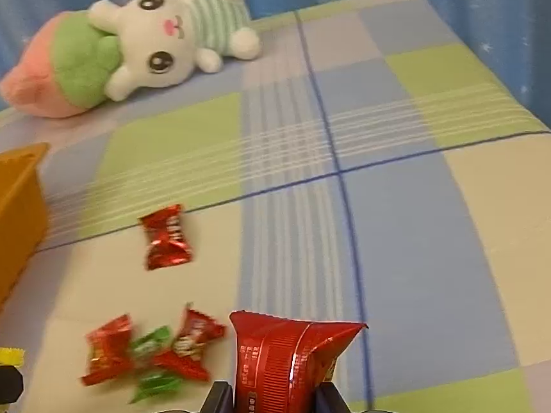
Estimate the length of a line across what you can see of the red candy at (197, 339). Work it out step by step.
Physical size ≈ 3.6 cm
Opposite edges: (178, 374), (210, 316)
Size in the image = sqrt((210 - 178)^2 + (374 - 316)^2) = 66 px
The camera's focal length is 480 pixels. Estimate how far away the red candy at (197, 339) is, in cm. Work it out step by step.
Distance from the camera = focal length * physical size / size in the image = 480 * 3.6 / 66 = 26.2 cm
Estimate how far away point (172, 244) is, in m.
0.317
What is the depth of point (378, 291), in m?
0.259
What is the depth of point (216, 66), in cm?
51.1
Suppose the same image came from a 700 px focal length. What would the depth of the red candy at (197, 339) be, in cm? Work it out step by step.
Distance from the camera = focal length * physical size / size in the image = 700 * 3.6 / 66 = 38.2 cm
